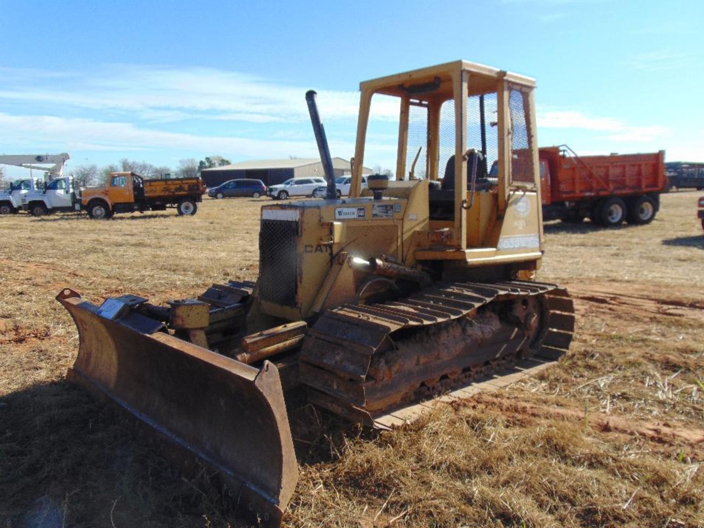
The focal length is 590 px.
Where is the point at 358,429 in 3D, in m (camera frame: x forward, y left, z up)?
(4.42, -0.05, -1.24)

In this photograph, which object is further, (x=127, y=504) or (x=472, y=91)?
(x=472, y=91)

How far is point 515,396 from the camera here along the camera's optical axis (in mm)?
5190

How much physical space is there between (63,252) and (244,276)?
17.6 feet

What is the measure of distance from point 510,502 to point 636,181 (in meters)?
19.6

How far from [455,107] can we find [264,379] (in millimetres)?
3278

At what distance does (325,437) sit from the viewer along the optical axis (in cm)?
431

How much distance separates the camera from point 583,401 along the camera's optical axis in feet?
16.7

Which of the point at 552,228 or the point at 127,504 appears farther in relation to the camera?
the point at 552,228

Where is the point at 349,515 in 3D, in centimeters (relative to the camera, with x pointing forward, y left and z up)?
(343, 1, -146)

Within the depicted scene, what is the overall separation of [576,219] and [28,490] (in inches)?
782

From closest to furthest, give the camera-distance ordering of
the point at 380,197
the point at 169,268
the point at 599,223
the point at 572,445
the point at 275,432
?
the point at 275,432, the point at 572,445, the point at 380,197, the point at 169,268, the point at 599,223

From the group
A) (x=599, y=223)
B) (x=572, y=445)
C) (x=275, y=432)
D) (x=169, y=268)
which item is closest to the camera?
(x=275, y=432)

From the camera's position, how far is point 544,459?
3.95 metres

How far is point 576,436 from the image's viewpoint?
13.9ft

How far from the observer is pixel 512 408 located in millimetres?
4889

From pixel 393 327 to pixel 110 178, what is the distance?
25.1 metres

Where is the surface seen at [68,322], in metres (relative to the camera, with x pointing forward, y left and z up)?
(7.55, 3.60, -0.74)

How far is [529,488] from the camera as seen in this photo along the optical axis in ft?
11.9

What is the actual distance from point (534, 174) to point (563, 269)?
632 centimetres

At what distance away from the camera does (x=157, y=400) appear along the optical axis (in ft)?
14.8

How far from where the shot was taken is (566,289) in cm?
630
